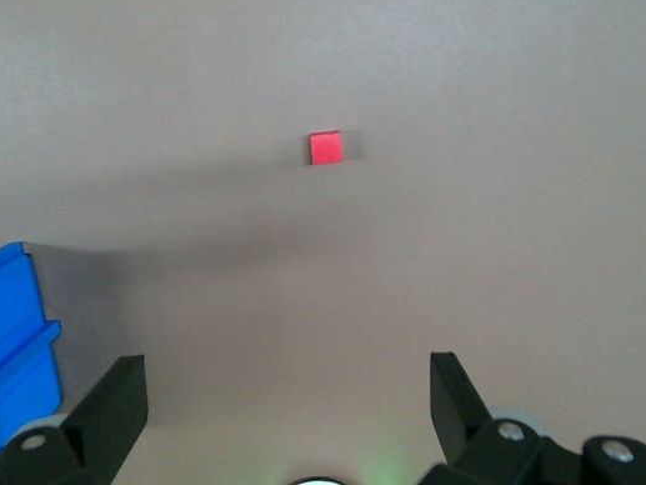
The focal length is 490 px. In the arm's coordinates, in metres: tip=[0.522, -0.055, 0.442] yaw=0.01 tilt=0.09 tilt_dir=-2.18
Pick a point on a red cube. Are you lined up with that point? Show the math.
Red cube: pixel (325, 148)
Where the gripper would land: (326, 166)
Gap right in the image ≈ -0.001 m
Gap up in the image ≈ 0.027 m
Image right, in the arm's axes = (cos(yaw), sin(yaw)) = (cos(0.01), sin(0.01)) = (1.000, 0.010)
Image up, in the arm's axes = (-sin(yaw), cos(yaw)) = (-0.010, 1.000)
Move = gap right · image right + gap up · image up = -0.001 · (1.000, 0.010) + 0.027 · (-0.010, 1.000) = (-0.001, 0.027) m
New position = tip + move = (0.522, -0.055) + (-0.001, 0.027) = (0.521, -0.028) m
Length of the move = √((-0.001)² + 0.027²) = 0.027 m
Lined up (within 0.02 m)? 0.027 ≥ 0.02, so no
